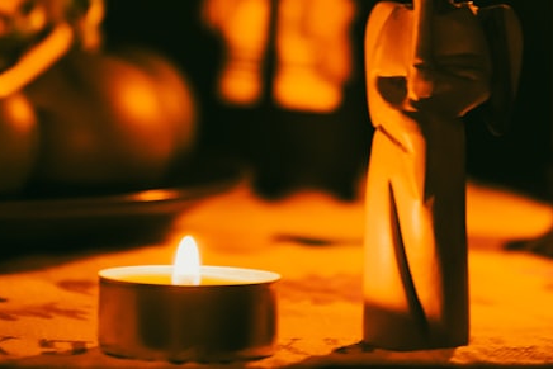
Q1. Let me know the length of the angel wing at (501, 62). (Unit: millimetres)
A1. 27mm

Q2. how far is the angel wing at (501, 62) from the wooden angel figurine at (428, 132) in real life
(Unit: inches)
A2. 0.9in

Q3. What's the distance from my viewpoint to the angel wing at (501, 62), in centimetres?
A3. 47.9cm

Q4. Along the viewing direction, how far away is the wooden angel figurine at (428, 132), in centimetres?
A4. 46.9cm

